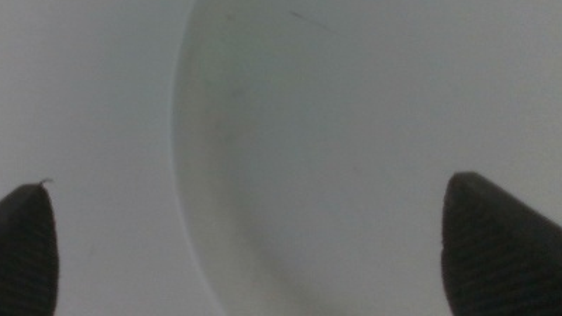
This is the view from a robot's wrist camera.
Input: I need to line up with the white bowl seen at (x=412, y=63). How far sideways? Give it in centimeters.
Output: right by 5.7 centimeters
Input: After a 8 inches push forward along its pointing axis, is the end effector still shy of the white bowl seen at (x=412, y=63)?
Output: no
